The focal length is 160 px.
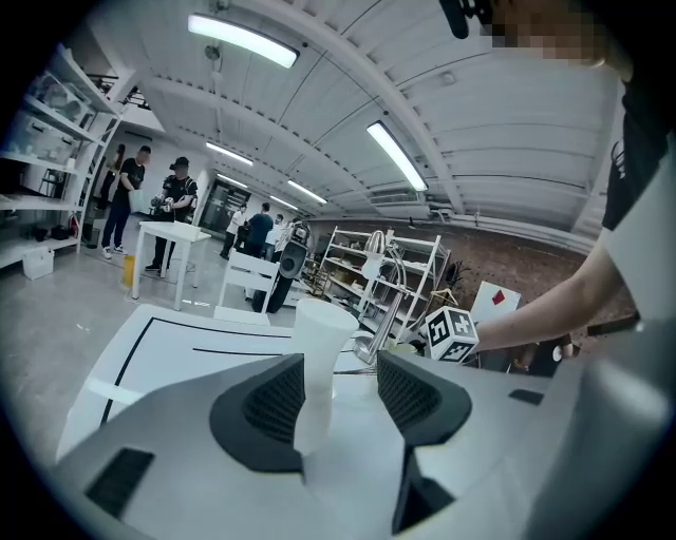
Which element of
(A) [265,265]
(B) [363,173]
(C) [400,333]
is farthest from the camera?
(B) [363,173]

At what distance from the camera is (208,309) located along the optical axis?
61.61 inches

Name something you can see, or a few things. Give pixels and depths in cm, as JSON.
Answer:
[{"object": "vase", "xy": [316, 358], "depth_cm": 13.1}]

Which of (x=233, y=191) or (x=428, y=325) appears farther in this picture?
(x=233, y=191)

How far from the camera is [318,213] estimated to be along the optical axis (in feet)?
17.483

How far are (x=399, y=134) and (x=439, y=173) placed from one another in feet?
2.531

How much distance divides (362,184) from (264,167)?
117.08 inches

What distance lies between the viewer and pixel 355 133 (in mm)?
1949

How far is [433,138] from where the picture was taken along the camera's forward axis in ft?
4.887

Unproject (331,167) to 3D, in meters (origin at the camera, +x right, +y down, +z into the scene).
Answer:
(-0.198, -2.169, 2.921)

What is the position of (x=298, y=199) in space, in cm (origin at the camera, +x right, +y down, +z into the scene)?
(-150.4, -258.4, 526.9)

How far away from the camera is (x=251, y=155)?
346.4cm

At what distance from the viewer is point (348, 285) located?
146.40 inches

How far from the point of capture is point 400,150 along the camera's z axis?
60.80 inches

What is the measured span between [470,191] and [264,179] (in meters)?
5.757

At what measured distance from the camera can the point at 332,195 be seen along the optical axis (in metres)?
4.559

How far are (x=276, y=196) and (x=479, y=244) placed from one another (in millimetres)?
5871

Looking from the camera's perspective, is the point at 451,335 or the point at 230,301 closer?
the point at 451,335
